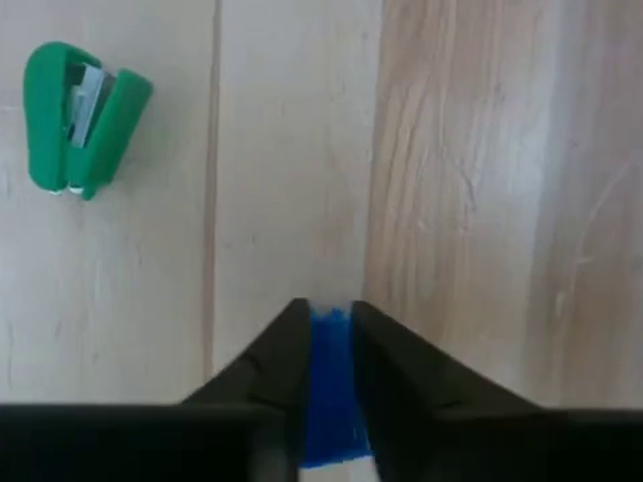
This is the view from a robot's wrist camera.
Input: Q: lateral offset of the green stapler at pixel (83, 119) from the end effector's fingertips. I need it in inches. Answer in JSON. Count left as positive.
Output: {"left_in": 2.6}
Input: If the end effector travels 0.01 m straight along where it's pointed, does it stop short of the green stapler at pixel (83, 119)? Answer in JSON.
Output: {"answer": true}
